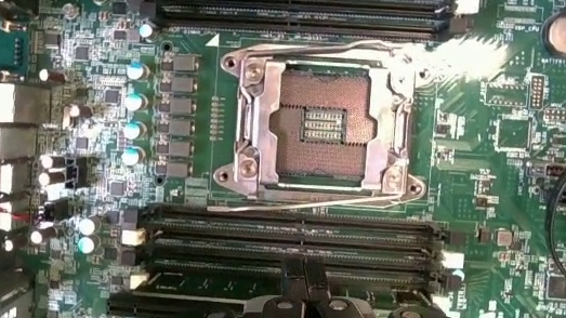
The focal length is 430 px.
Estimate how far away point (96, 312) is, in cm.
21.7
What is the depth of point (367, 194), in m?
0.204
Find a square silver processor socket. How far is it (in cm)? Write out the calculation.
Position in the image: (321, 116)
Edges: (236, 118), (409, 125)
Span in the image = sqrt((409 - 236)^2 + (125 - 118)^2) = 173 px
Real span: about 8.2 cm
Depth = focal length * real span / span in the image = 430 * 8.2 / 173 = 20.4 cm
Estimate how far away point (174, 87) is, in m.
0.204
